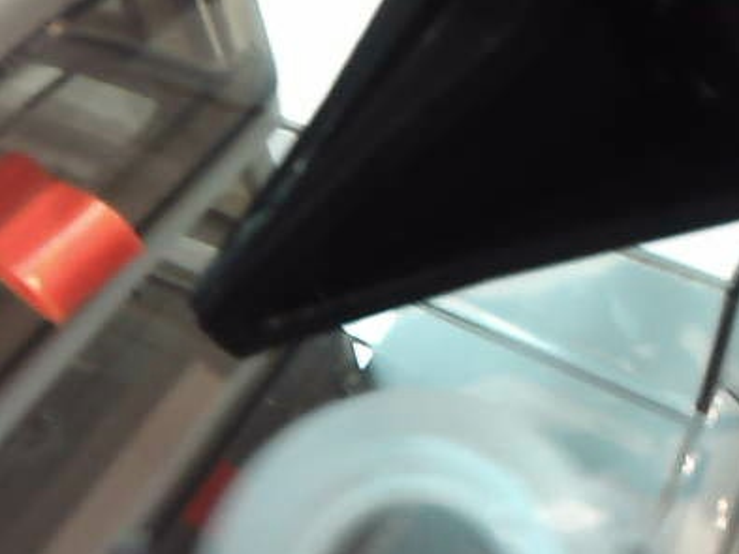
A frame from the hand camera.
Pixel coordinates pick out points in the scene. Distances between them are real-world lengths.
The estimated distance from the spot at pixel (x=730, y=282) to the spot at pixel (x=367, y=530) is 17.2 centimetres.
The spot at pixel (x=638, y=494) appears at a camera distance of 21.6 centimetres.
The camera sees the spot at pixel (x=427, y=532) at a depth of 11.8 centimetres.
